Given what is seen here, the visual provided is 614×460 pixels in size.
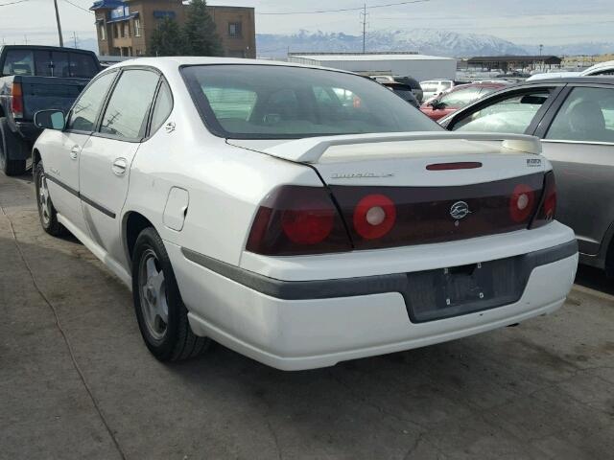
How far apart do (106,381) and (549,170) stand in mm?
2373

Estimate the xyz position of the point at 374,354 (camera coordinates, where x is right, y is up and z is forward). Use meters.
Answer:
(0.26, -0.48, 2.37)

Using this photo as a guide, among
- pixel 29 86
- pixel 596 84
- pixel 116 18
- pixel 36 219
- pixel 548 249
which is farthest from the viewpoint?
pixel 116 18

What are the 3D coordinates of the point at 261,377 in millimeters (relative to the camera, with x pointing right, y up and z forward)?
(-230, -743, 3086)

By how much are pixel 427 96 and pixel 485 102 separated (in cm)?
2813

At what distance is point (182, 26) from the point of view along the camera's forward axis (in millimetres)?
68438

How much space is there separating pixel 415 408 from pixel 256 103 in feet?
5.69

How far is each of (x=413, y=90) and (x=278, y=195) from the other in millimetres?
22005

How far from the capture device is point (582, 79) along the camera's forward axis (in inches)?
182

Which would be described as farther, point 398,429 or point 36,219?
point 36,219

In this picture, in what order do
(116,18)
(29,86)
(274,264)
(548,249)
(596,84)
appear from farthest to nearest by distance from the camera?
(116,18) > (29,86) > (596,84) > (548,249) > (274,264)

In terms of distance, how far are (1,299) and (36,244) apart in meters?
1.34

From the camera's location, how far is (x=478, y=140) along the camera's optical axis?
283 cm

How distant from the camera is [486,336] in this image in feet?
11.8

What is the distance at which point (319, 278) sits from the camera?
7.34 ft

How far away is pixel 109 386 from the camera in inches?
116

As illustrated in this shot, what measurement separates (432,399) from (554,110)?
9.14ft

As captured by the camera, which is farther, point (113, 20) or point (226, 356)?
point (113, 20)

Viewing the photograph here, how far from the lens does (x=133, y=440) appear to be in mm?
2516

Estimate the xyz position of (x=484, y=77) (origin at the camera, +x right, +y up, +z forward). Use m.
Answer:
(16.09, 13.83, 55.31)

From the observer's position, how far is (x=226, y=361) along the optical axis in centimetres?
324

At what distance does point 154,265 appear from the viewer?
3.12m

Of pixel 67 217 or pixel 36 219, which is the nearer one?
pixel 67 217
